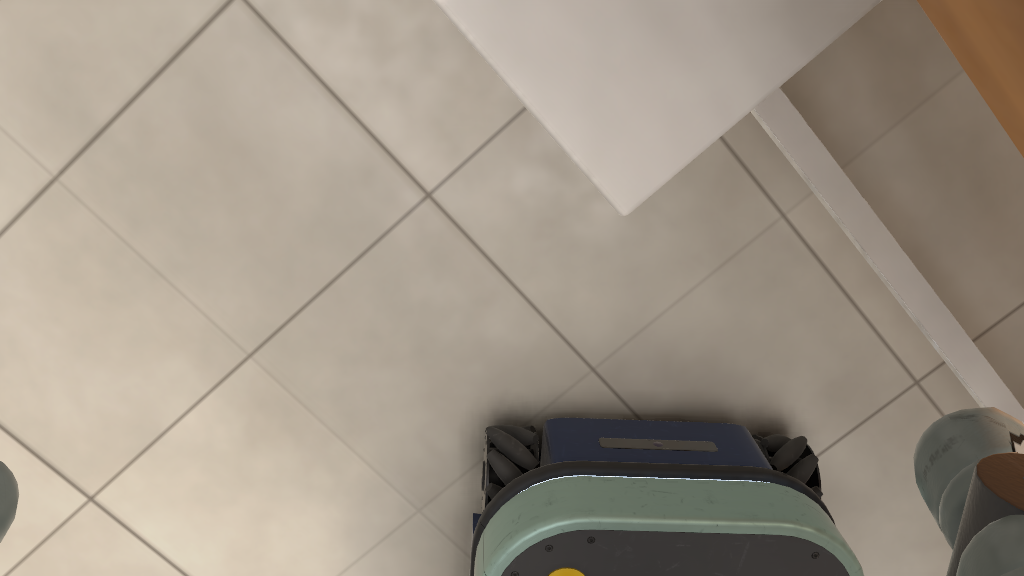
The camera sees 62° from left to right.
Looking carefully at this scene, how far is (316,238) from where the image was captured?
3.334 feet

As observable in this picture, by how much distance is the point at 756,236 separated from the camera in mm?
1038

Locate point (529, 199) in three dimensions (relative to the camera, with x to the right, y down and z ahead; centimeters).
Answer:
(2.1, -10.4, 101.2)

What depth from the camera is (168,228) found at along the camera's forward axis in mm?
1005

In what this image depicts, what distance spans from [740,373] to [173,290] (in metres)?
0.710

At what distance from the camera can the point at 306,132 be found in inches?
38.43

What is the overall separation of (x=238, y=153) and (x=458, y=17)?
1.869 ft

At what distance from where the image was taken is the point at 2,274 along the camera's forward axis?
1.015m

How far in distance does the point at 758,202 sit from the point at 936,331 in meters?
0.255

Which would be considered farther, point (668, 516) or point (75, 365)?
point (75, 365)

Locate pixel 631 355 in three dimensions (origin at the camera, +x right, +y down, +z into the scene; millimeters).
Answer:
(151, 85, 1081)

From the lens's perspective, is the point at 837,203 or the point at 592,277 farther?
the point at 592,277

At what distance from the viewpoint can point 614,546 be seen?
0.876m

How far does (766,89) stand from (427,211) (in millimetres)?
564

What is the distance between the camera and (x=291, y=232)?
101.3 centimetres

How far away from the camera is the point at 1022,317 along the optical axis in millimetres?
1087

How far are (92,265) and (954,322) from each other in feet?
3.136

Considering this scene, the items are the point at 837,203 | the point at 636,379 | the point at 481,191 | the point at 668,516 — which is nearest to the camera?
the point at 837,203

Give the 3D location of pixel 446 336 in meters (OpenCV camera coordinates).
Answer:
(-0.081, 0.060, 1.063)

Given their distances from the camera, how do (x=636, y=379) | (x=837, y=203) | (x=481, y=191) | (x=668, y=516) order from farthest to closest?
(x=636, y=379)
(x=481, y=191)
(x=668, y=516)
(x=837, y=203)

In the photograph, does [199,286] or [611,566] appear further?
[199,286]

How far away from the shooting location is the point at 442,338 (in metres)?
1.064

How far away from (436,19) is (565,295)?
0.356m
